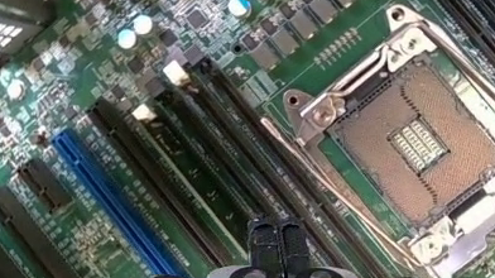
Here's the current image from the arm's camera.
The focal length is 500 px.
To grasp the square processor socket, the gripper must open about 4.8 cm.
